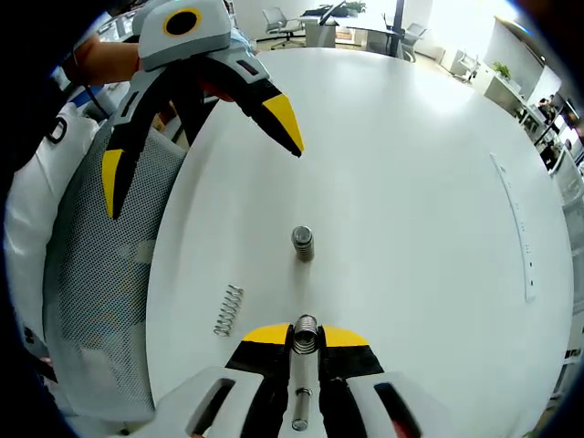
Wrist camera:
**Question:** How far away from the viewer does point (367,155) sit?
**Answer:** 223 millimeters or so.

**Question:** Could you work out the distance between point (439,143) and point (448,295)?
**Answer:** My estimate is 234 millimeters.

**Question:** Camera distance of point (246,172)?
**Answer:** Maybe 225 millimeters.

**Question:** Give me the depth of point (439,143).
**Answer:** It's 230 millimeters away.

**Question:** From the camera's viewpoint, is point (287,336) closer in than point (448,295)? Return a boolean.
**Answer:** true

**Question:** Does the gap between the lens and point (393,194) exceed 400 millimeters? Return a boolean.
**Answer:** false

